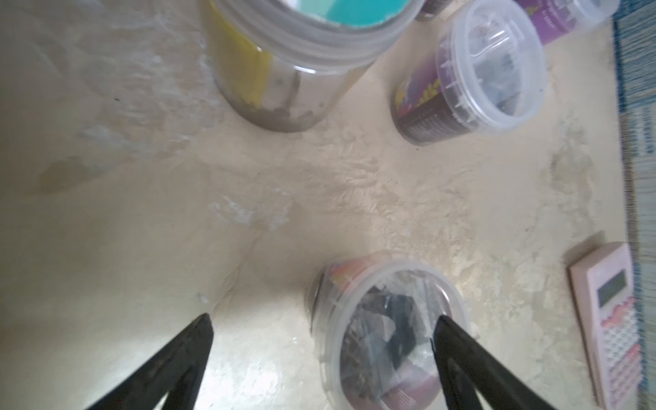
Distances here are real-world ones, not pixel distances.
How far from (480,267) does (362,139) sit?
0.15m

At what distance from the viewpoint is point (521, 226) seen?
8.72 inches

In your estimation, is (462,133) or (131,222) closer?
(131,222)

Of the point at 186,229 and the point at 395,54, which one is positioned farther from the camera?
the point at 395,54

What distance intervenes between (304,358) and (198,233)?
0.10 metres

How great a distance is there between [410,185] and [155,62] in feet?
0.58

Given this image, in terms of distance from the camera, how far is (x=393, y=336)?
0.327ft

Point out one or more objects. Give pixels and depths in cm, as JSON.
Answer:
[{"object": "small seed tub", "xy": [387, 330], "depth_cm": 9.9}]

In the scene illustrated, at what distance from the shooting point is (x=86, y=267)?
11.1 centimetres

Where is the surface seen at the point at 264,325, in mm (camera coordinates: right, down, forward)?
(-36, 68, 137)

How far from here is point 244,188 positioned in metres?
0.14

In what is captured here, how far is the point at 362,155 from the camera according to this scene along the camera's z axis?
0.17 metres

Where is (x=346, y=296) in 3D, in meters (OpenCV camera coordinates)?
(0.009, 0.035, 0.093)

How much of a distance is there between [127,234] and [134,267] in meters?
0.02

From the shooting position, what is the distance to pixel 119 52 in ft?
0.40

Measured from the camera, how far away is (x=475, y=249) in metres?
0.20

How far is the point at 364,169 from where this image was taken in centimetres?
16.6

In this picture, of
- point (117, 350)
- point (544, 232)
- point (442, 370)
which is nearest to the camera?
point (442, 370)
